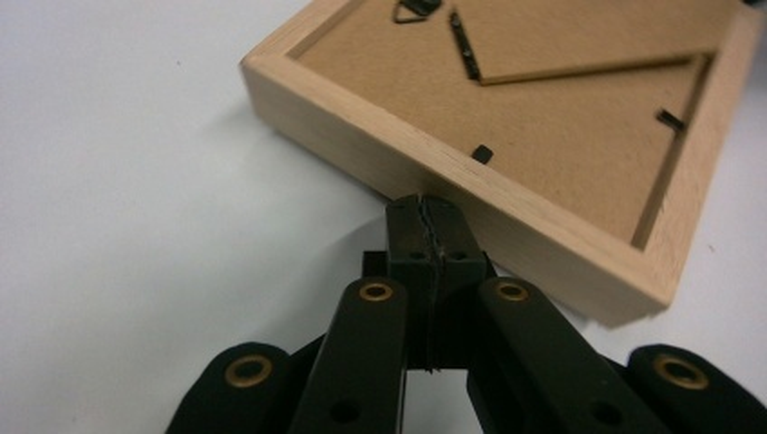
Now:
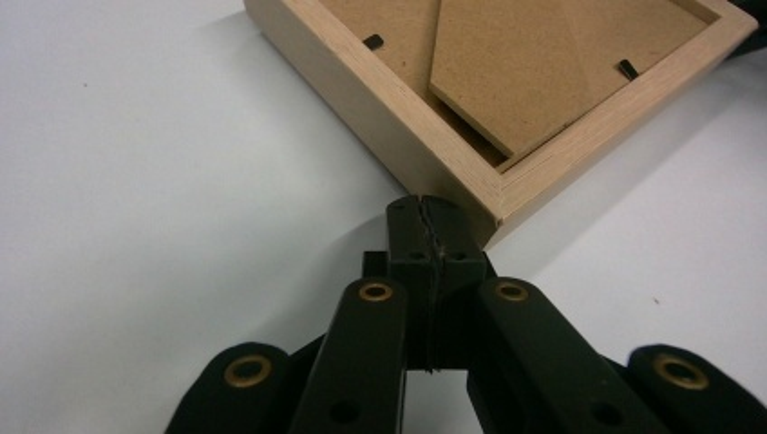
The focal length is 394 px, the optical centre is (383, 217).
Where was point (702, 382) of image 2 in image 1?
on the gripper
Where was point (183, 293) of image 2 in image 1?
[287, 239]
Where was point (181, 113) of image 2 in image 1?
hidden
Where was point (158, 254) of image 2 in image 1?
[260, 206]
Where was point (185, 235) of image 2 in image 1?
[282, 190]
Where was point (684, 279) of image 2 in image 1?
[736, 227]
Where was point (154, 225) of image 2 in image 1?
[254, 181]
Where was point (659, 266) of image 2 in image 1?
[711, 216]
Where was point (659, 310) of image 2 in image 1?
[714, 253]
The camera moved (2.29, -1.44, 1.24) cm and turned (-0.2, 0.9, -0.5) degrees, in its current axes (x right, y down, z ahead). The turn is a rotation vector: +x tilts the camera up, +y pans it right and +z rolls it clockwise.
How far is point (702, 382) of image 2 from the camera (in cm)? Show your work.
Same point in image 1: it moves with the camera, so can't triangulate
Depth: about 5.3 cm
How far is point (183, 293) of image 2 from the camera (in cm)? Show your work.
Same point in image 1: (287, 239)
Lens distortion: small
Corrected for the turn = (287, 239) rotated by (0.2, -0.9, 0.5) degrees = (280, 237)
Shift in x = 280 - 183 = 97 px
Pixels from centre = 280 - 383 = -103 px
Depth = (focal length * move right - pixels from centre * move ahead) / shift = (394 * 2.29 - (-103) * 1.24) / 97 = (902.26 - (-127.72)) / 97 = 1029.98 / 97 = 10.6 cm
